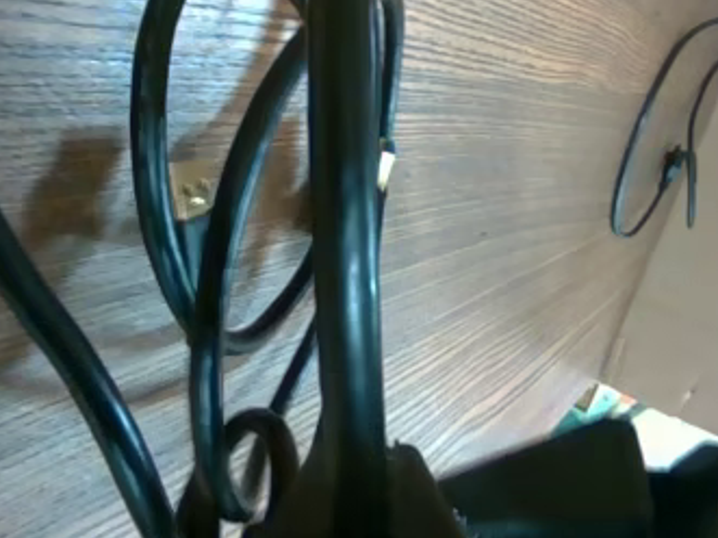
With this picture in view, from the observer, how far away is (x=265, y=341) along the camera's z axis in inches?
8.60

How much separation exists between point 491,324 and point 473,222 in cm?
11.1

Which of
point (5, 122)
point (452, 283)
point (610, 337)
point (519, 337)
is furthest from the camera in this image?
point (610, 337)

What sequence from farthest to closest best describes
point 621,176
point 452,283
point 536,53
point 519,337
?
1. point 621,176
2. point 519,337
3. point 452,283
4. point 536,53

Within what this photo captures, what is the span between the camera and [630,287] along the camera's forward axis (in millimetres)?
857

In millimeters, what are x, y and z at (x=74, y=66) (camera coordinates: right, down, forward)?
(-53, -38, 129)

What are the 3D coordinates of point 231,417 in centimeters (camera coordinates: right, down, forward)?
(-3.6, 4.2, 20.1)

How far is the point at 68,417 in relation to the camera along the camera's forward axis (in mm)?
167

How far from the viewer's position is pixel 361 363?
7.7cm

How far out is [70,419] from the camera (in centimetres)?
16.8

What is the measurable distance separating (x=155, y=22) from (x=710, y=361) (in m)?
0.918

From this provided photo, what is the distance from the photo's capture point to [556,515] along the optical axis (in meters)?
0.130

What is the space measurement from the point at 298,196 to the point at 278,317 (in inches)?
1.46

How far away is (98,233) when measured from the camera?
0.151 metres

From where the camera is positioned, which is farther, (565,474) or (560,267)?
(560,267)

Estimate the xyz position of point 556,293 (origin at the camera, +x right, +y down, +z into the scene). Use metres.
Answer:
(0.150, 0.019, 0.537)

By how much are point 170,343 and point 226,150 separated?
0.053 meters

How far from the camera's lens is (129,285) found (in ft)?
0.540

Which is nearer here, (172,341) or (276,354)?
(172,341)

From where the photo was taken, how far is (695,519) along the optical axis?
14.0cm

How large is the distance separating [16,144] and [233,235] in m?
0.050

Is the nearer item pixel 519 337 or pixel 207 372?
pixel 207 372

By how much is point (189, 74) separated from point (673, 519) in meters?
0.138
